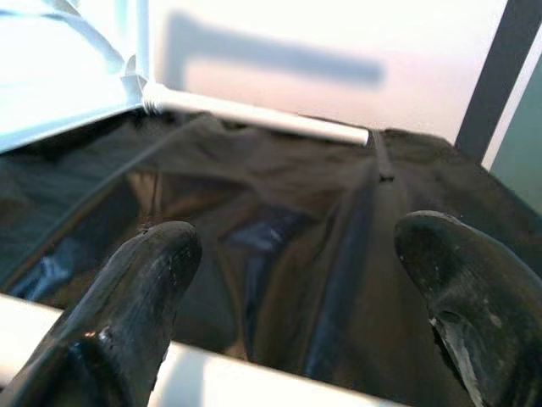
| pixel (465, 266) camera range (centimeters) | 7.2 |
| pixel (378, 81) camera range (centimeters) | 76.7 |
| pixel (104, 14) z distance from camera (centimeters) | 49.0 |
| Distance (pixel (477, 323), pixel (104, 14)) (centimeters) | 58.1 |
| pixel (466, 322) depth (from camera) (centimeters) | 7.1 |
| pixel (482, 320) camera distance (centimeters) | 6.6 |
